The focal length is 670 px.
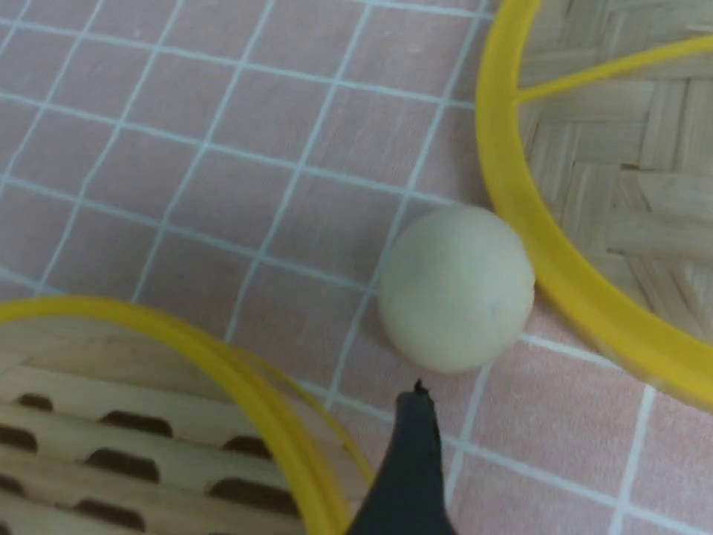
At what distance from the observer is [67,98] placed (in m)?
0.331

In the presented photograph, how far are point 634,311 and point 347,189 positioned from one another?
0.373ft

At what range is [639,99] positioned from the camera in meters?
0.240

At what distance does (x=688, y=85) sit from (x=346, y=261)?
0.434 ft

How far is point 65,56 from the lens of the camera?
34.1cm

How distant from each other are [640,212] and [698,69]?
56mm

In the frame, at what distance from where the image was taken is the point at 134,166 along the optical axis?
0.996 feet

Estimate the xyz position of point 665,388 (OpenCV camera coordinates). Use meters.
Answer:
(0.094, 0.037, 0.211)

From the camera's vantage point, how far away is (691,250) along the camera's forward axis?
22.0cm

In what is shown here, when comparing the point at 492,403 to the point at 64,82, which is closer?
the point at 492,403

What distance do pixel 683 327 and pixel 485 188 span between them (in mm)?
81

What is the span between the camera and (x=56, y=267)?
0.968 feet

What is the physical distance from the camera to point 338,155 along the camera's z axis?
0.904 feet

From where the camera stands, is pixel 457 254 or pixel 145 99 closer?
pixel 457 254

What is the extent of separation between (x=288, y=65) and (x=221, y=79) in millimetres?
33

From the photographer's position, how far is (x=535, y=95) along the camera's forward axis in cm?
25.2

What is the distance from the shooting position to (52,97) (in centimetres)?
33.4

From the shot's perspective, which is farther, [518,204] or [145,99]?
[145,99]

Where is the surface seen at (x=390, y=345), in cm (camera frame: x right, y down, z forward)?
(1.2, 2.8, 24.3)

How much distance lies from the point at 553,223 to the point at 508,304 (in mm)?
40

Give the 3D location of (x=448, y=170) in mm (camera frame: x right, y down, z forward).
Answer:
(35, -37, 259)
